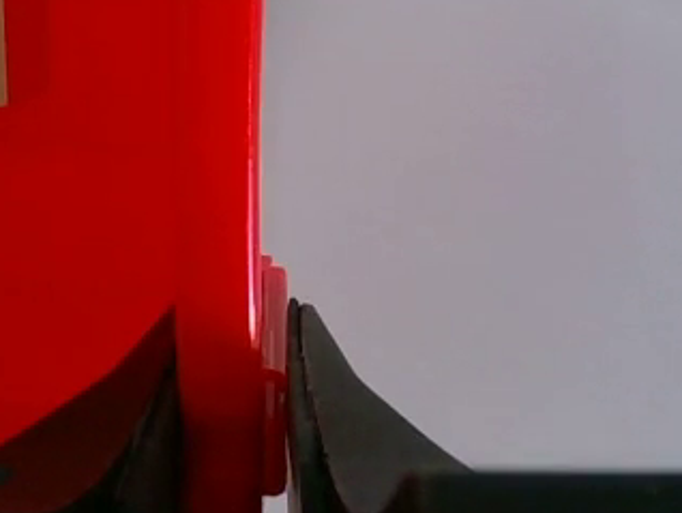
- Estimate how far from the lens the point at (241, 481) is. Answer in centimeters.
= 10.2
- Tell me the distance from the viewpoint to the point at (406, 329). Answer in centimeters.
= 44.9
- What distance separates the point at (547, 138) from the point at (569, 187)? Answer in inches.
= 1.1
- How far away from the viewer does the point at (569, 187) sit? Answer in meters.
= 0.429
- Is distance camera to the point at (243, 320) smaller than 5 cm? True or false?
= False
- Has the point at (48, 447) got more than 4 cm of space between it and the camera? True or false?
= True
